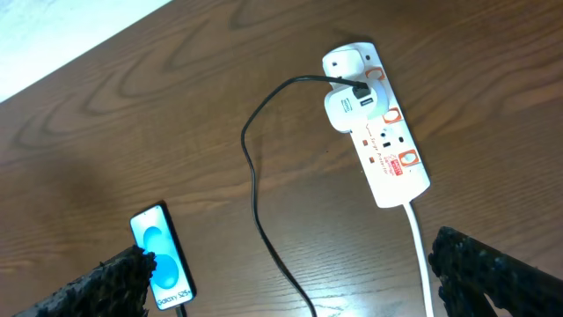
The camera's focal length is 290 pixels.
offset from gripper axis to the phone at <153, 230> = Left: 20.6 cm, then down: 22.9 cm.
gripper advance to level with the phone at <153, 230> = 29.8 cm.
